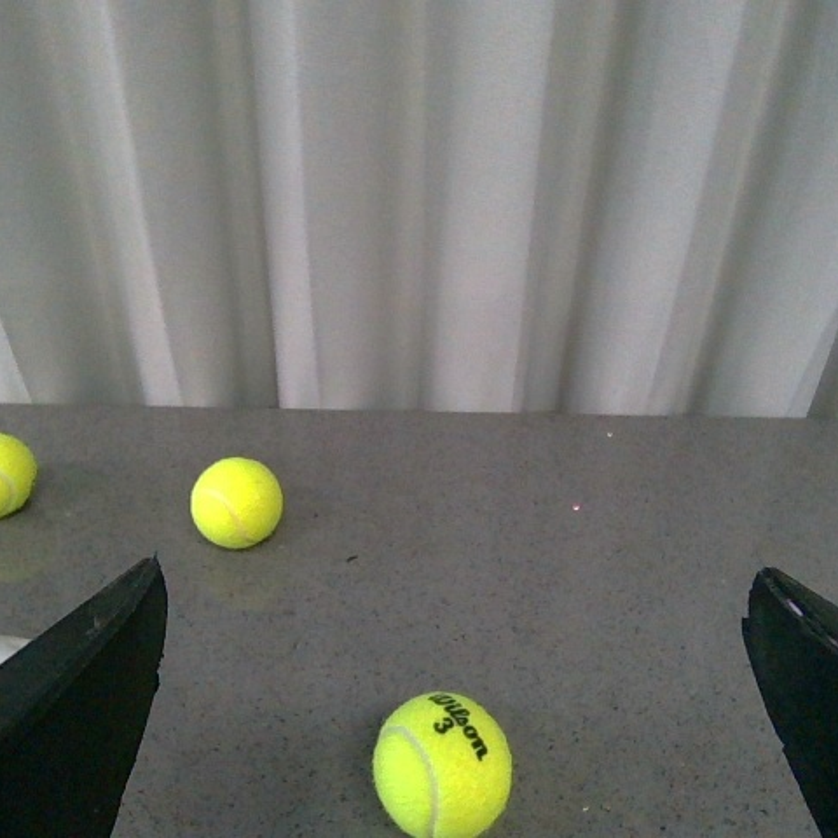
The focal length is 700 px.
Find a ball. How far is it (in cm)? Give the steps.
Pixel: (444, 758)
Edge pixels: (374, 764), (510, 764)
Size in pixels = 510 − 374 = 136 px
True size ≈ 6.4 cm
Distance from the camera = focal length × true size / size in pixels = 700 × 6.4 / 136 = 32.9 cm
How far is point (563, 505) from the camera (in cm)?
58.3
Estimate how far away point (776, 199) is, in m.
0.624
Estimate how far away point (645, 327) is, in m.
0.670
